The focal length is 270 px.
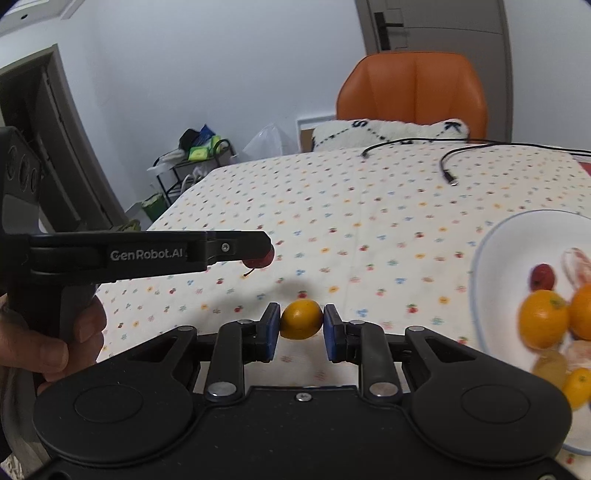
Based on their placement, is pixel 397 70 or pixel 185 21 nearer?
pixel 397 70

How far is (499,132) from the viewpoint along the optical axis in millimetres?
1297

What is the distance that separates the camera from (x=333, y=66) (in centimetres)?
135.6

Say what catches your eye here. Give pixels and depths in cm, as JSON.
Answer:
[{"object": "plate", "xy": [510, 236], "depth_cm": 17.3}, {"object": "small orange", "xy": [301, 319], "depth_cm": 12.4}]

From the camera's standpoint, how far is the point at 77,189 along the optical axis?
6.907 feet

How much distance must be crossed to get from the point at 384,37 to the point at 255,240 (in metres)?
1.58

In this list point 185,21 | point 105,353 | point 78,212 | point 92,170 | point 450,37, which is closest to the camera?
point 105,353

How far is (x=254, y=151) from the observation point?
1.55 meters

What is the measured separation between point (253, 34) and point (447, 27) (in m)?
1.13

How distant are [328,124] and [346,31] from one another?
0.92 meters

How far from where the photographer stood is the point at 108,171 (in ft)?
6.95

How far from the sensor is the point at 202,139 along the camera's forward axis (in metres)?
1.72

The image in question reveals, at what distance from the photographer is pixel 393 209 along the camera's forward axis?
29.0 centimetres

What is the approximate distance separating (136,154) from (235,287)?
2.45 metres

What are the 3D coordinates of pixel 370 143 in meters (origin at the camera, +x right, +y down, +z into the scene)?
(0.186, -0.281, 0.725)

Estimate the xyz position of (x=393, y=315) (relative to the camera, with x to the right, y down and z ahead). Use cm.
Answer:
(6.5, 5.2, 18.8)

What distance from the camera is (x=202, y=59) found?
144.0 cm

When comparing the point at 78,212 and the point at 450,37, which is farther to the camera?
the point at 78,212
